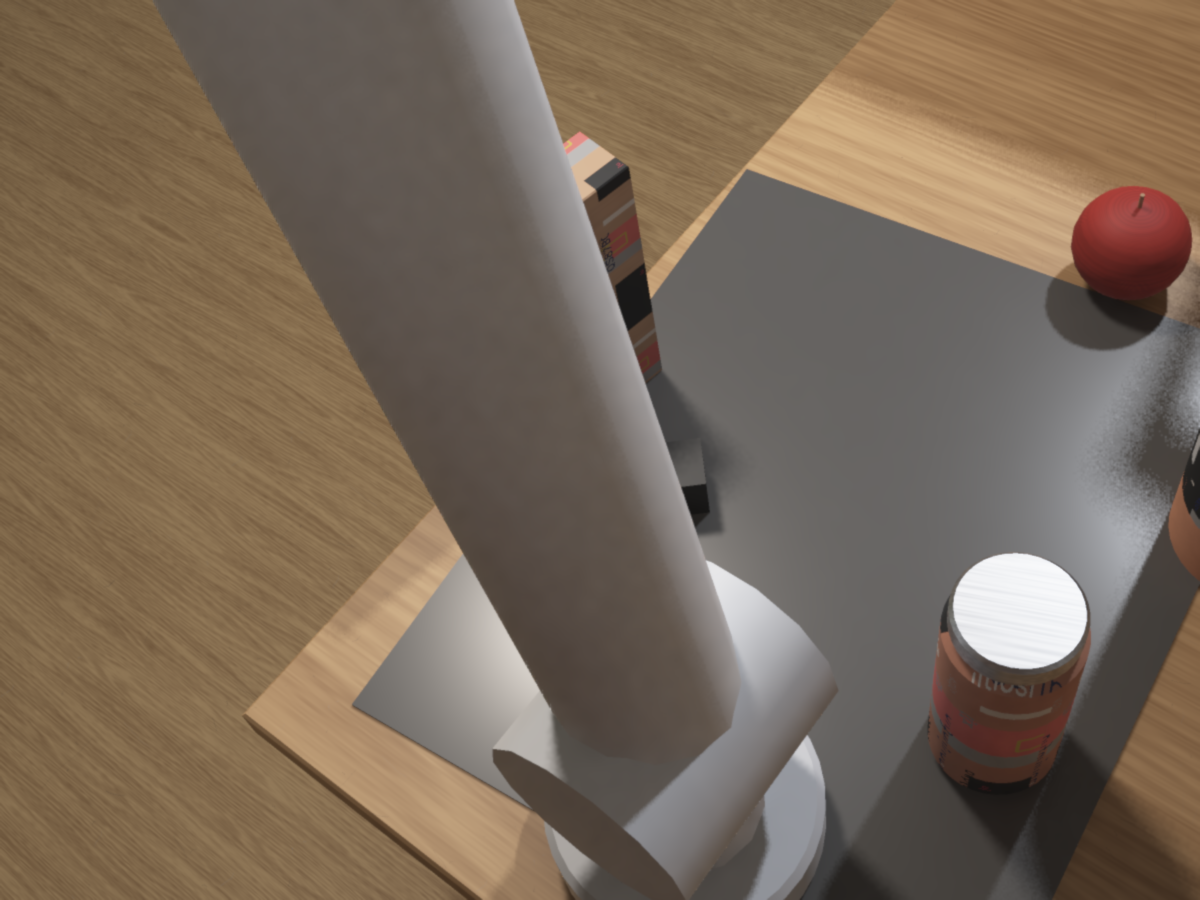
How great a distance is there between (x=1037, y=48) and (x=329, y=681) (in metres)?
0.648

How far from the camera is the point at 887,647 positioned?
31.60 inches

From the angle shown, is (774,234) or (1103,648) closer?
(1103,648)

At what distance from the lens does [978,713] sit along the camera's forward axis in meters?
0.674

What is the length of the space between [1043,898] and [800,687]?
189mm

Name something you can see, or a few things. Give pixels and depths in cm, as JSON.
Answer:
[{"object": "jar", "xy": [1007, 671], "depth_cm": 63.5}]

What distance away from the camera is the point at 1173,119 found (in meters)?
0.986

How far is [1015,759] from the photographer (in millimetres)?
705

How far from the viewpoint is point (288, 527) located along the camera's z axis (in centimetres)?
180.9

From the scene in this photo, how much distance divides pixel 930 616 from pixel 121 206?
1.669 meters

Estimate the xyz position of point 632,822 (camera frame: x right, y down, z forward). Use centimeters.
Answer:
(1.3, 15.0, 59.8)

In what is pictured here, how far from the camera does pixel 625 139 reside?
6.883ft

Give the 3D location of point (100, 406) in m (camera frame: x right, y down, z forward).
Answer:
(-0.657, -0.057, 1.954)

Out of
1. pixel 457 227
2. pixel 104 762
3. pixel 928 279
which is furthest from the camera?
pixel 104 762

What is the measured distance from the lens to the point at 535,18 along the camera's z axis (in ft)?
7.436

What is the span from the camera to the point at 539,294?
414mm

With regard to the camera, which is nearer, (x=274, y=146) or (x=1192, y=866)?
(x=274, y=146)

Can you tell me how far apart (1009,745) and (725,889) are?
150mm
